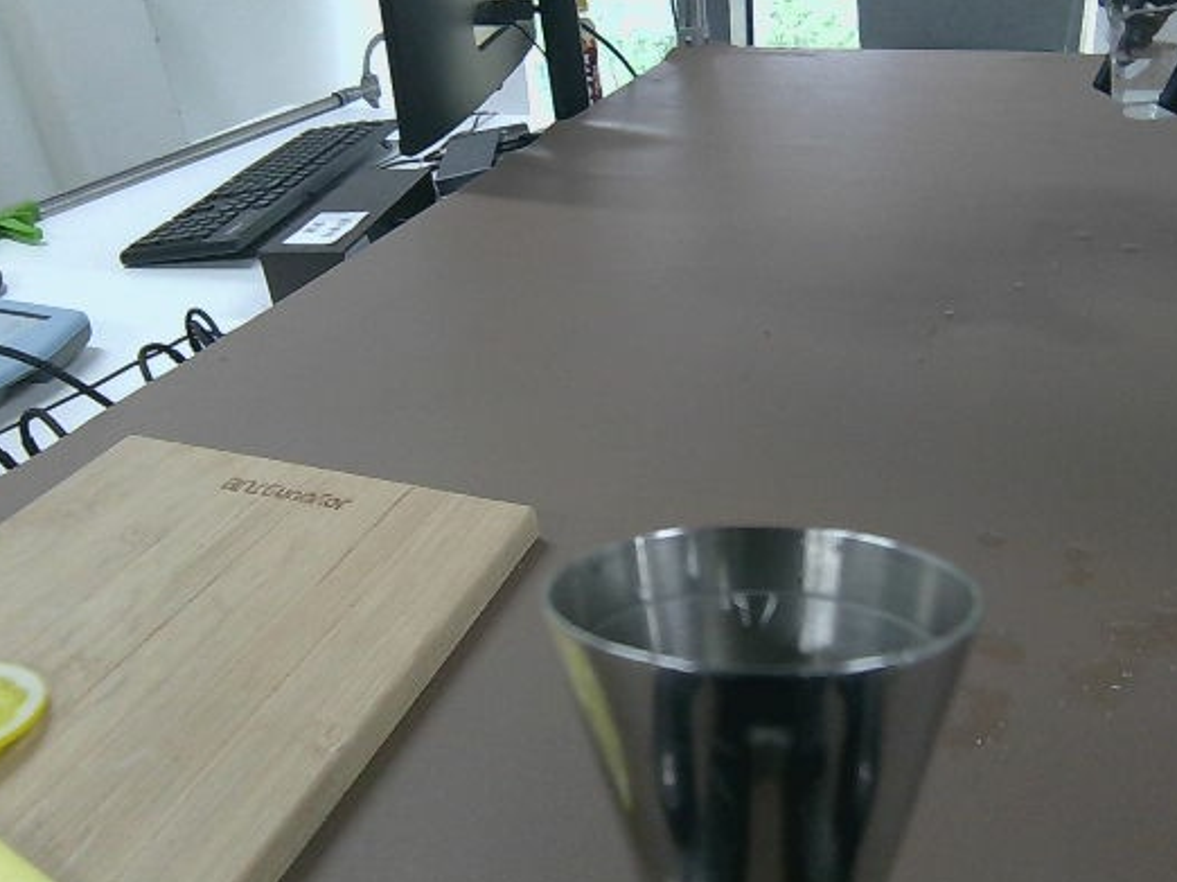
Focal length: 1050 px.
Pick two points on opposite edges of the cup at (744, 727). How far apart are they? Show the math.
True span ≈ 3.6 cm
Edges: (589, 727), (941, 727)
Span in pixels = 941 - 589 = 352 px
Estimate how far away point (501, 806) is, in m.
0.35
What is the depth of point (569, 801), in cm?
35.2
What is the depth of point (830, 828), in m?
0.10
